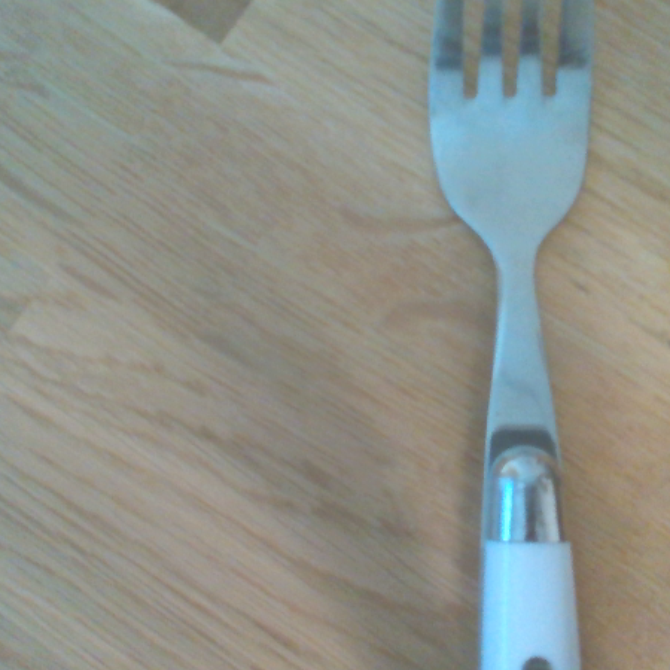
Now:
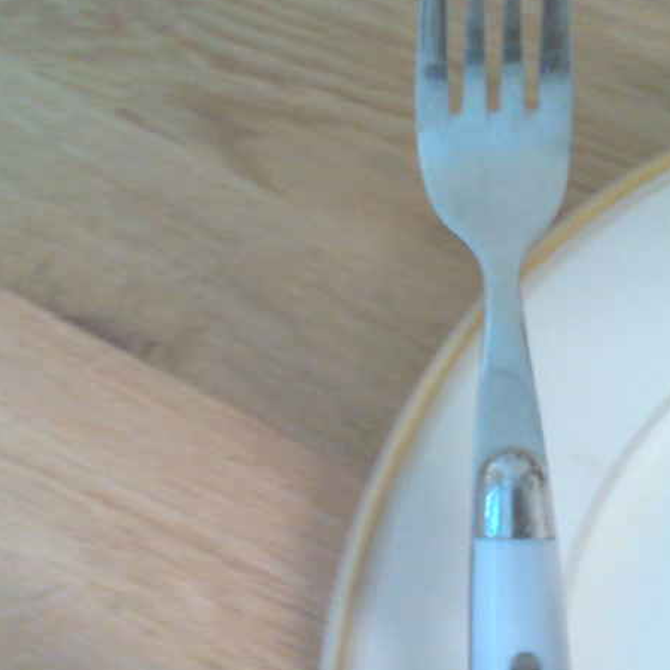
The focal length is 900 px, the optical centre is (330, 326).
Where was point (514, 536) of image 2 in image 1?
moved
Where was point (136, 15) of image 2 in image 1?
out of view
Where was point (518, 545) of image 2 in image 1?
moved
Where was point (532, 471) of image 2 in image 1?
moved
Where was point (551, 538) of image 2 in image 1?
moved
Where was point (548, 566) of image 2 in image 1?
moved
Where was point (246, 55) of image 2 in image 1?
out of view
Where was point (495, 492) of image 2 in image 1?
moved
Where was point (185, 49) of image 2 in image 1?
out of view
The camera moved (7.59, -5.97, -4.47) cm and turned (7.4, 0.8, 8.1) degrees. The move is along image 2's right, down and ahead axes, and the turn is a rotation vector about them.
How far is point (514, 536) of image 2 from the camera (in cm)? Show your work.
Same point in image 1: it moved, so can't triangulate
Estimated depth ≈ 14.0 cm
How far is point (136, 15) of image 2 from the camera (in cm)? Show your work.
Same point in image 1: out of view, so can't triangulate
Estimated depth ≈ 23.4 cm
